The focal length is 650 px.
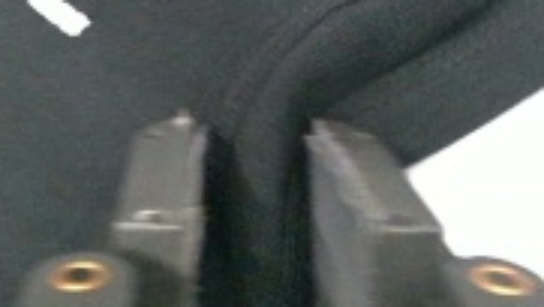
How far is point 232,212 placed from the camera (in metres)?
0.092

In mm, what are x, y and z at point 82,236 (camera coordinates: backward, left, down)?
(-92, 27, 12)

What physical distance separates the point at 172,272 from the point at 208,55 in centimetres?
4.2

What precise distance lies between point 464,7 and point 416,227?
4.2 cm

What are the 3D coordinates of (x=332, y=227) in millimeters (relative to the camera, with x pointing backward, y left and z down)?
(-85, -7, 9)

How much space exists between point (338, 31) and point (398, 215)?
0.032 metres

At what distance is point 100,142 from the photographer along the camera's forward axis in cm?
9.7

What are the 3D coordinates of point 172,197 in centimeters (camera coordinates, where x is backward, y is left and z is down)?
(-7.7, 1.2, 0.5)

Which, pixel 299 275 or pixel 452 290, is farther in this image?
pixel 299 275

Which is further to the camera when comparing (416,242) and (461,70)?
(461,70)

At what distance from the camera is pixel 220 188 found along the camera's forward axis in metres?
0.093

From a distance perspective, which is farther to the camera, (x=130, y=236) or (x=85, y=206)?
(x=85, y=206)

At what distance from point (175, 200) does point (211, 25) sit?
38 millimetres

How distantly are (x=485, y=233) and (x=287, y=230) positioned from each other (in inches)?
1.07

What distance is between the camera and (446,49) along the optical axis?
0.100 m

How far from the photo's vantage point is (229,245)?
91 mm

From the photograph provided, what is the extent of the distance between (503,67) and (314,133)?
0.094 feet

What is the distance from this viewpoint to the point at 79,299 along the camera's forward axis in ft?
0.207

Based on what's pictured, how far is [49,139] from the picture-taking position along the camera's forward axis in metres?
0.097

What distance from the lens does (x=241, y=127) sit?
9.5 centimetres

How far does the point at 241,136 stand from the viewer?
9.5 centimetres
